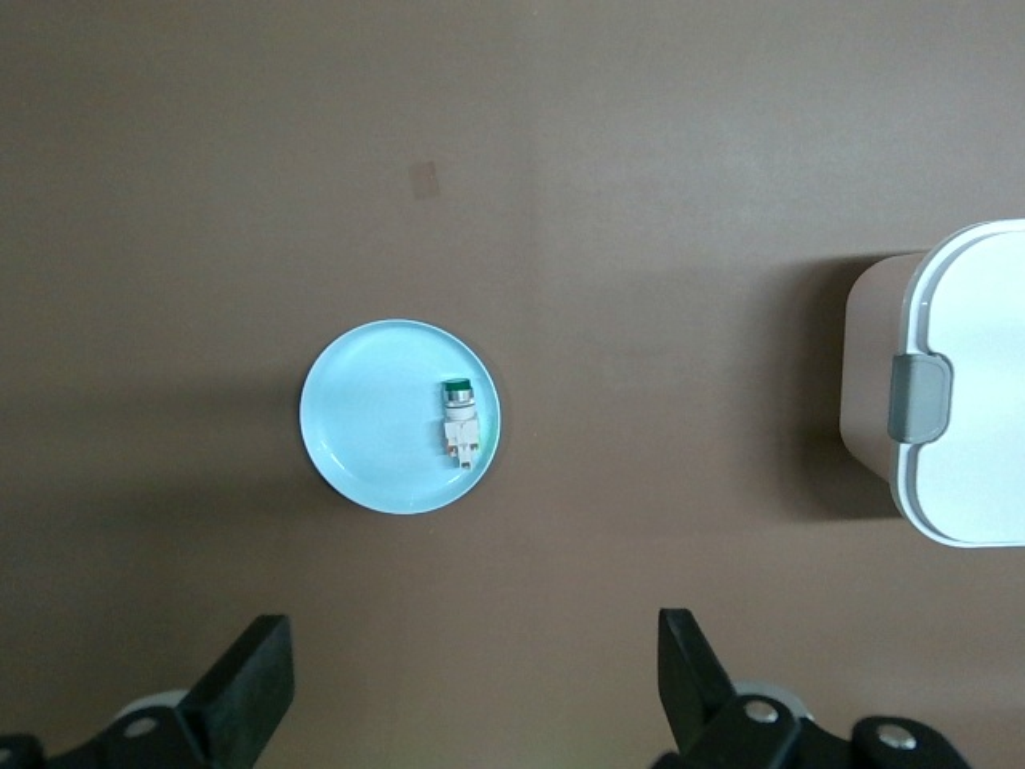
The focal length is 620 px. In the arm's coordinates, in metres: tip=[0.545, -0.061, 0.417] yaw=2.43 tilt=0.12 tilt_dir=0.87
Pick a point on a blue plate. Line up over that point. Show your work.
Blue plate: at (372, 415)
Spot straight below the gripper: (505, 364)
Error right in the picture ≈ -0.126 m
Error up in the picture ≈ -0.044 m
Picture right, in the arm's axes = (cos(yaw), sin(yaw)) = (cos(2.43), sin(2.43)) = (-0.757, 0.653)
Picture up, in the arm's axes = (-sin(yaw), cos(yaw)) = (-0.653, -0.757)
Move = error right × picture right + error up × picture up = -0.126 × (-0.757, 0.653) + (-0.044) × (-0.653, -0.757) = (0.124, -0.049) m
Goal = tip + move = (0.545, -0.061) + (0.124, -0.049) = (0.669, -0.110) m
Distance to move = √(0.124² + (-0.049)²) = 0.133 m
Already lined up (within 0.02 m)? 0.133 ≥ 0.02, so no
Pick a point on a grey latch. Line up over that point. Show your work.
Grey latch: at (920, 383)
Spot straight below the gripper: (505, 364)
Error right in the picture ≈ 0.293 m
Error up in the picture ≈ 0.005 m (as if seen from straight overhead; perspective puts the point's pixel below the landing spot)
Picture right, in the arm's axes = (cos(yaw), sin(yaw)) = (cos(2.43), sin(2.43)) = (-0.757, 0.653)
Picture up, in the arm's axes = (-sin(yaw), cos(yaw)) = (-0.653, -0.757)
Move = error right × picture right + error up × picture up = 0.293 × (-0.757, 0.653) + 0.005 × (-0.653, -0.757) = (-0.225, 0.188) m
Goal = tip + move = (0.545, -0.061) + (-0.225, 0.188) = (0.320, 0.127) m
Distance to move = √((-0.225)² + 0.188²) = 0.293 m
Already lined up (within 0.02 m)? 0.293 ≥ 0.02, so no
